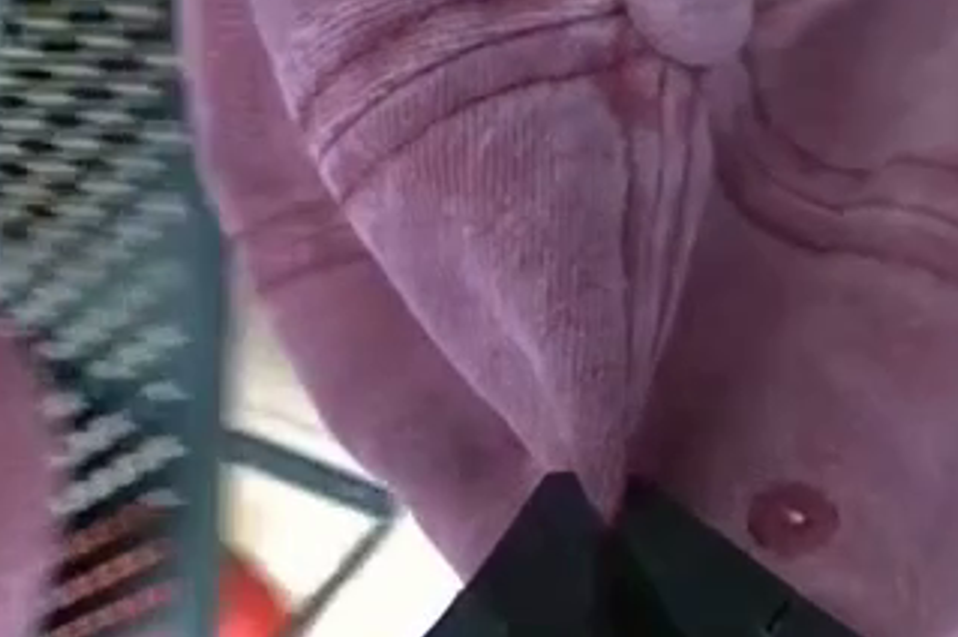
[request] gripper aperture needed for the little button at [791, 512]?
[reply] 1.0 centimeters
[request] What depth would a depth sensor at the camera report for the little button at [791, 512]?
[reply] 11.1 centimeters
